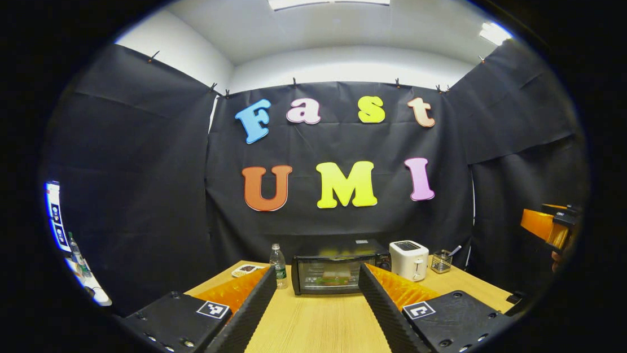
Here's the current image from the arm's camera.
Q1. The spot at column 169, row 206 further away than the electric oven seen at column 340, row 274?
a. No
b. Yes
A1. b.

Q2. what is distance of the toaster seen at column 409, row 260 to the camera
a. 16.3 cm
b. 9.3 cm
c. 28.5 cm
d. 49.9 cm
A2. d.

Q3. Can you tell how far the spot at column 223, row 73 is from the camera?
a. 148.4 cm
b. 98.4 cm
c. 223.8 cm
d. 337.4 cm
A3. a.

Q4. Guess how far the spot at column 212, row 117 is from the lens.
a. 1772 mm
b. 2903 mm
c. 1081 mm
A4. c.

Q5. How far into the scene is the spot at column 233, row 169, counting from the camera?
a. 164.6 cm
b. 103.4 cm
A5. b.

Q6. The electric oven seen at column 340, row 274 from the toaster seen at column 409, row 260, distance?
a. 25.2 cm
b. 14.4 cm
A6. a.

